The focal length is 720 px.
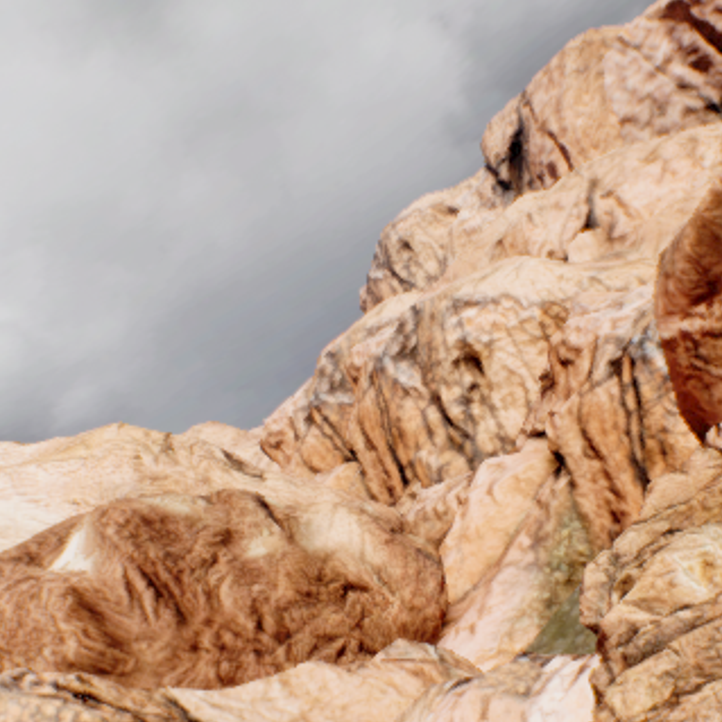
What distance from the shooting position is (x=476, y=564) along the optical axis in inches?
1241

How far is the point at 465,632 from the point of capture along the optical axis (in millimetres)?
27743

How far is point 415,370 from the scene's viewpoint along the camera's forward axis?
5090 cm

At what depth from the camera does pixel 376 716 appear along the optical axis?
21.7 meters

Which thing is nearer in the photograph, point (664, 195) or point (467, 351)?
point (467, 351)

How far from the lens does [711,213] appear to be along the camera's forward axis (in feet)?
25.1

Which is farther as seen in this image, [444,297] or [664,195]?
[664,195]

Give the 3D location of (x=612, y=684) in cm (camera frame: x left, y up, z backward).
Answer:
(-267, -344, -712)

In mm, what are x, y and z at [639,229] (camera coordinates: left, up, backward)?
(-21455, 9818, -55384)

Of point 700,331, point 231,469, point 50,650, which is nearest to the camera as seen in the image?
point 700,331

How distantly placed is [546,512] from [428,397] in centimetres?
1959

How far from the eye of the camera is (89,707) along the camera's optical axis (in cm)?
1834

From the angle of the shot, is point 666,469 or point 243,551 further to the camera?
point 243,551

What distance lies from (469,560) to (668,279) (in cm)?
2530

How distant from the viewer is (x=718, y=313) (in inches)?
319

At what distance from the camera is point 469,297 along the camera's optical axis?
4727cm

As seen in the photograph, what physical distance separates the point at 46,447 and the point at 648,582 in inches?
1453

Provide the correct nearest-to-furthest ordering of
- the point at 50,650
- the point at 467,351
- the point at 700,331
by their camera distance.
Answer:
the point at 700,331 < the point at 50,650 < the point at 467,351

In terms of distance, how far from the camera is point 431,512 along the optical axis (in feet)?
118

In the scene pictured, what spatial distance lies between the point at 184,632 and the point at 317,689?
4.68 metres

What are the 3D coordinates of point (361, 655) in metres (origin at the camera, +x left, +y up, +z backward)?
(-0.03, -10.91, -25.69)

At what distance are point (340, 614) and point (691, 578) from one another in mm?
20716

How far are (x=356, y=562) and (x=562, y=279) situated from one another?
82.0ft
